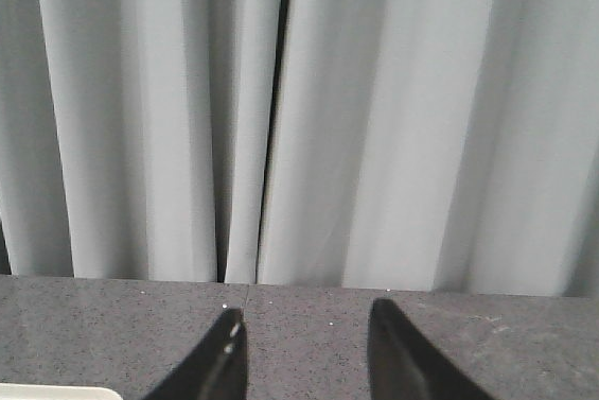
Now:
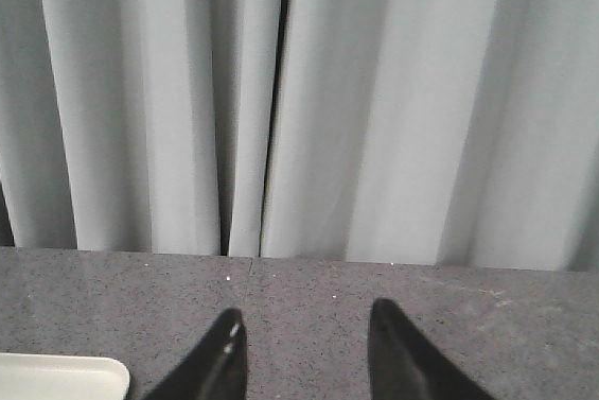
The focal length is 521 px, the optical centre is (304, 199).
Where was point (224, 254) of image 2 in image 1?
[220, 281]
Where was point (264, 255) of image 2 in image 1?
[260, 282]
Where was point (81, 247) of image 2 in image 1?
[77, 275]
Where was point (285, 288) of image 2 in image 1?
[282, 315]
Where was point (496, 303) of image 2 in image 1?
[493, 330]
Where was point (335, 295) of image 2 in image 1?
[332, 322]
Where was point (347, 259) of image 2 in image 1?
[343, 285]
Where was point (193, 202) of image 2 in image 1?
[190, 229]
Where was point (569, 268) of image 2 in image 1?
[565, 294]
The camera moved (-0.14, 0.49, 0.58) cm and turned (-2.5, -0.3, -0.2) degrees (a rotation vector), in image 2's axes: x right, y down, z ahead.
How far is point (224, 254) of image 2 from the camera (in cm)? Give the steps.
Match in image 1: (220, 281)
Lens distortion: small
With the camera's turn undone = (220, 281) rotated by (2.5, 0.3, 0.2) degrees = (223, 258)
Parallax in y = 258 - 254 = 4 px, too small to triangulate
Depth by eye ≈ 70.1 cm
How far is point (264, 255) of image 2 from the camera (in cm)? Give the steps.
Match in image 1: (260, 282)
Lens distortion: small
With the camera's turn undone = (260, 282) rotated by (2.5, 0.3, 0.2) degrees = (263, 259)
Parallax in y = 259 - 255 = 4 px, too small to triangulate
Depth by eye ≈ 69.1 cm
